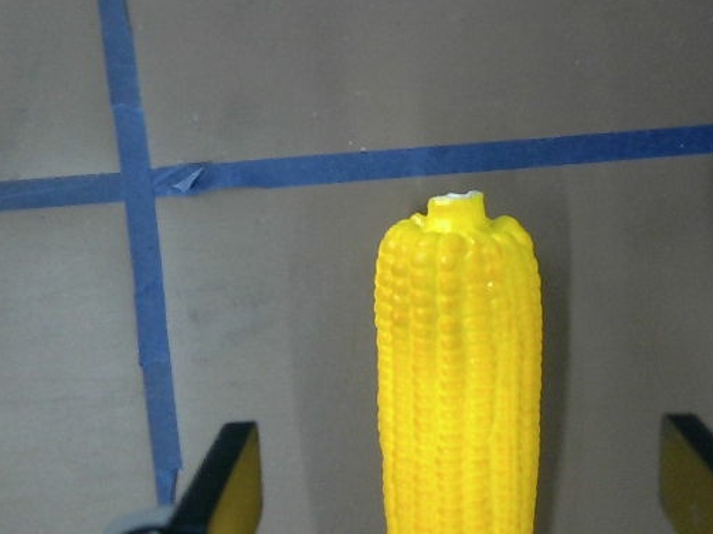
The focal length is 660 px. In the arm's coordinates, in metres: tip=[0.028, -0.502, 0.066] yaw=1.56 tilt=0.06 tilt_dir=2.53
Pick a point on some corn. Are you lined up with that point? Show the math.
Corn: pixel (458, 310)
Going straight down, the gripper lands at: (446, 394)
Gap right in the image ≈ 0.004 m
Gap up in the image ≈ 0.024 m
Image right, in the arm's axes = (cos(yaw), sin(yaw)) = (cos(1.56), sin(1.56)) = (0.011, 1.000)
Image up, in the arm's axes = (-sin(yaw), cos(yaw)) = (-1.000, 0.011)
Move = gap right * image right + gap up * image up = 0.004 * (0.011, 1.000) + 0.024 * (-1.000, 0.011) = (-0.024, 0.004) m
Target = tip + move = (0.028, -0.502) + (-0.024, 0.004) = (0.004, -0.498) m
Length of the move = sqrt((-0.024)^2 + 0.004^2) = 0.024 m
Lined up (within 0.02 m)? 0.024 >= 0.02, so no
